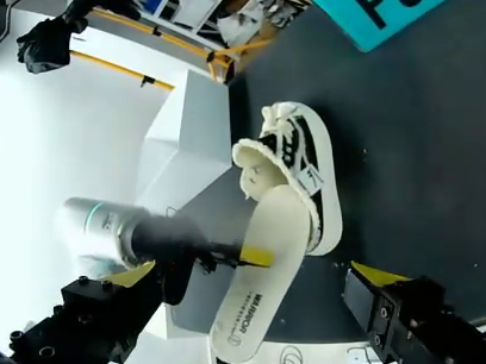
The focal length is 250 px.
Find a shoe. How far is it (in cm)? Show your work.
Location: (292, 152)
Edge pixels: (241, 187), (333, 174)
Size in the image = sqrt((333 - 241)^2 + (187 - 174)^2) = 93 px
Actual size: about 13.4 cm
Depth = focal length * actual size / size in the image = 250 * 13.4 / 93 = 36.0 cm
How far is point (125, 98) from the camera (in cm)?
173.1
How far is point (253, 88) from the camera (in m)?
0.61
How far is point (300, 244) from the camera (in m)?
0.29
